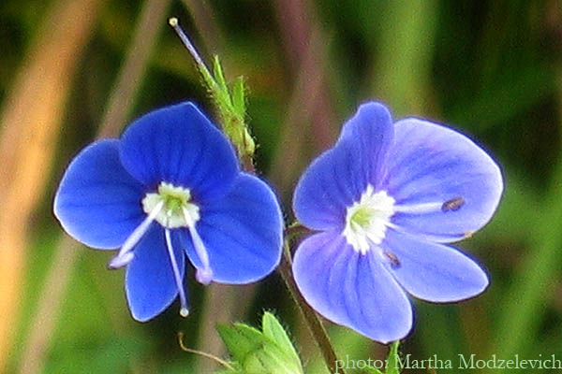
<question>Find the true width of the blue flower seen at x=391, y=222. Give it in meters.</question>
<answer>0.010 m</answer>
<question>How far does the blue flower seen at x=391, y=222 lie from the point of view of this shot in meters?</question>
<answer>0.082 m</answer>
